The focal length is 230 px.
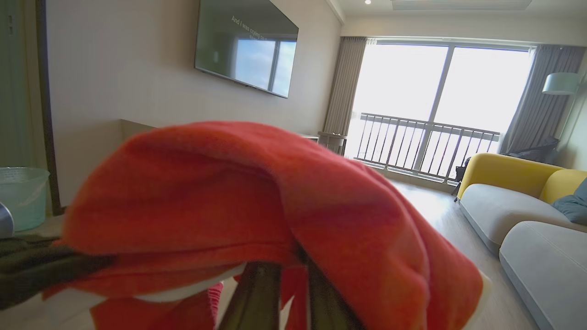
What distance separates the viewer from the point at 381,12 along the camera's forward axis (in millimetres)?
3162

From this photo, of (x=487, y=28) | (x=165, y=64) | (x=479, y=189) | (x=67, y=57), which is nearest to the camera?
(x=67, y=57)

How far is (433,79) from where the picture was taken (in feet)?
10.411

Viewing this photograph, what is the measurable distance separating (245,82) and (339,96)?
80.00 inches

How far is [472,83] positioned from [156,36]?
3.613 m

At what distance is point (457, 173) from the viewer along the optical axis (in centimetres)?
282.1

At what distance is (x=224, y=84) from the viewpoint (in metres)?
1.825

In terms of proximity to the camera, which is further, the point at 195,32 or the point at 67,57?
the point at 195,32

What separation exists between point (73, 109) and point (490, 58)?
419.7cm

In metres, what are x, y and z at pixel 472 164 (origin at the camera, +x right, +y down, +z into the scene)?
(1.865, -0.015, 2.332)

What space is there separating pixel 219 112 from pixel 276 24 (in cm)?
97.2

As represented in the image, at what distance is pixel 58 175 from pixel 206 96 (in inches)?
38.67

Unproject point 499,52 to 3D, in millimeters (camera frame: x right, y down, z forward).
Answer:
(2641, -1449, 2808)

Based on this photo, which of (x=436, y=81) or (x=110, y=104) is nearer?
(x=110, y=104)

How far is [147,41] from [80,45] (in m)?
0.332

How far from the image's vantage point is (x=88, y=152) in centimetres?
118.9

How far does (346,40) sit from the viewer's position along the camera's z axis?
3431mm

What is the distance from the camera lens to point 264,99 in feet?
7.499

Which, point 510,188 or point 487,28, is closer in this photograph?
point 510,188

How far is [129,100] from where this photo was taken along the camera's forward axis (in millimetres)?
1291

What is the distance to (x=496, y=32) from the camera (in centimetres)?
264.9

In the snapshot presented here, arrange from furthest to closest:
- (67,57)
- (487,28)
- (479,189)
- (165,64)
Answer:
(487,28) → (479,189) → (165,64) → (67,57)

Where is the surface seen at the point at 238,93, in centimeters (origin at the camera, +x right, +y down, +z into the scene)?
(-47.2, -63.1, 198.2)
